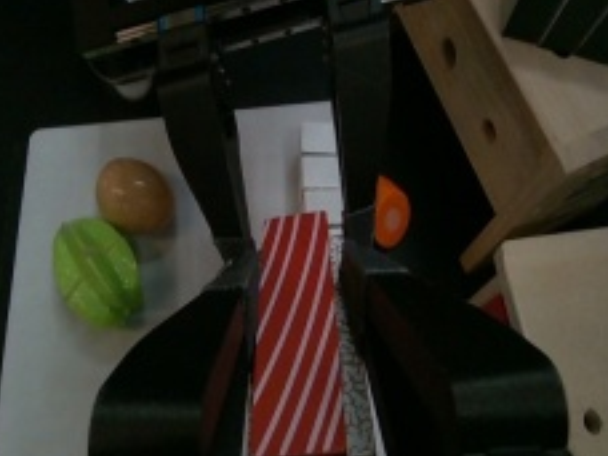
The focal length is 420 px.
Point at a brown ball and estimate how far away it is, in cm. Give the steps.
Location: (132, 196)
Edge pixels: (97, 196), (172, 196)
Apparent span = 172 - 97 = 75 px
Physical span: about 5.4 cm
Depth = focal length * physical span / apparent span = 420 * 5.4 / 75 = 30.2 cm
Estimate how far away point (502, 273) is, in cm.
21.6
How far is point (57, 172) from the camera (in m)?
0.349
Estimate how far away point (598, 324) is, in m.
0.204
